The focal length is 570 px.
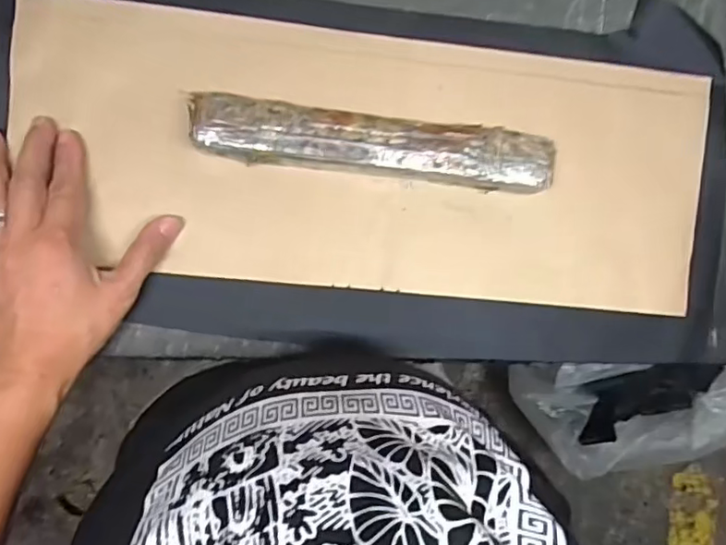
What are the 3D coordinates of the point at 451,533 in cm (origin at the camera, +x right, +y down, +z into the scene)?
(3.5, 10.5, 22.8)

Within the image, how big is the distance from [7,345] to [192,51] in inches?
9.54

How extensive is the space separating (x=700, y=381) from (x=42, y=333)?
128.4cm

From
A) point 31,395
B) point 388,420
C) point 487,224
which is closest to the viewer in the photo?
point 388,420

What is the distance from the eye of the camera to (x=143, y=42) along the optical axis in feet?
1.367

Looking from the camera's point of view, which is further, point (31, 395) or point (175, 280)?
point (175, 280)

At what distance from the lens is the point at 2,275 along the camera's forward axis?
1.210 feet

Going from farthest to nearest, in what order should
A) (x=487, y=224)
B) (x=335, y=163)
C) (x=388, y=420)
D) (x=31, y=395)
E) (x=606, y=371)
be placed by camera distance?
(x=606, y=371)
(x=487, y=224)
(x=335, y=163)
(x=31, y=395)
(x=388, y=420)

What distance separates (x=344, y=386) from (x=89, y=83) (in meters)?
0.288

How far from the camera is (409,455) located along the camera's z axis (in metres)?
0.259

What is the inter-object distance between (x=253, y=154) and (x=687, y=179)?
34.9 cm

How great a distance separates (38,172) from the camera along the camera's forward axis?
38.1 cm

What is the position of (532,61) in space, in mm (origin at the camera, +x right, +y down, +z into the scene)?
(133, -165, 446)

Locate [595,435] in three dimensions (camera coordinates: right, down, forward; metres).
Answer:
(0.486, 0.341, 1.193)

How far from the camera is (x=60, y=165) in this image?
0.394 m

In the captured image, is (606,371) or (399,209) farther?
(606,371)

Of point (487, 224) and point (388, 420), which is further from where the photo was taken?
point (487, 224)

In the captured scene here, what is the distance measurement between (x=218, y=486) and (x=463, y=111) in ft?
1.091

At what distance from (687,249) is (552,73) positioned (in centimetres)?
18.3

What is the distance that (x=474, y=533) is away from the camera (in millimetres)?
232

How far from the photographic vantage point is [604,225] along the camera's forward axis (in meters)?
0.458

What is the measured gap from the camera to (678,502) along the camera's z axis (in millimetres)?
1458

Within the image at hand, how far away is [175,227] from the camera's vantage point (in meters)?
0.413
